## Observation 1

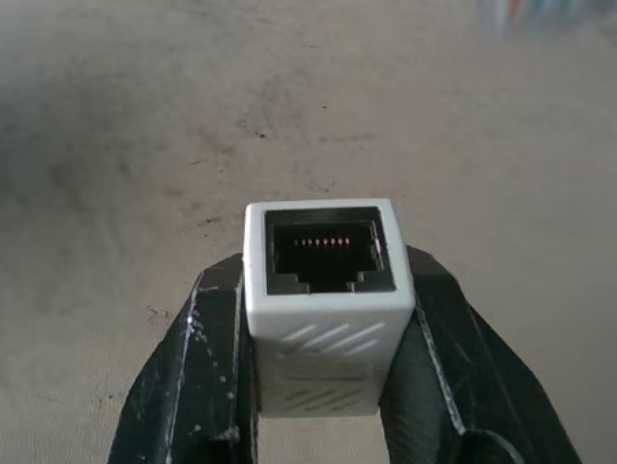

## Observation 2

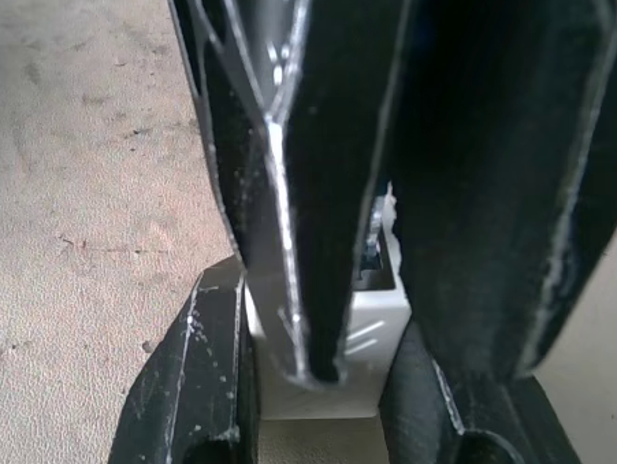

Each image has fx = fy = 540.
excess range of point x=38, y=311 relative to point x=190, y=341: 0.03 m
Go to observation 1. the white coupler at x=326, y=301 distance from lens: 0.07 m
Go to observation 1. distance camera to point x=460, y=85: 0.19 m
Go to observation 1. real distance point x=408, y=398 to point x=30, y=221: 0.12 m
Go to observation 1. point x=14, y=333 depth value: 0.12 m
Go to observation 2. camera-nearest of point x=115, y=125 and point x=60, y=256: point x=60, y=256
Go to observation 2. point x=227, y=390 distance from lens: 0.06 m
